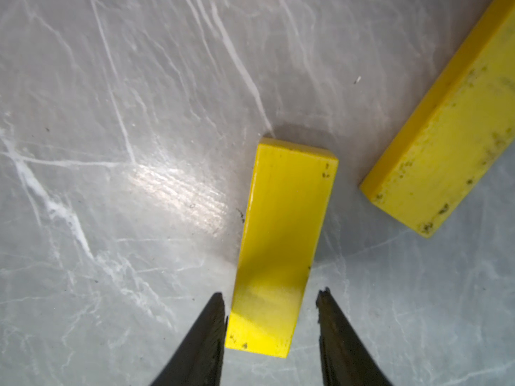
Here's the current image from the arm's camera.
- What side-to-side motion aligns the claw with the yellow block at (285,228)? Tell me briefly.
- Estimate: 0.004 metres right.
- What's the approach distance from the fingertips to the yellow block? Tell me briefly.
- About 0.010 metres.
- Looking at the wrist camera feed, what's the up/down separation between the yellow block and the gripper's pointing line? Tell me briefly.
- Estimate: 0.029 metres up.
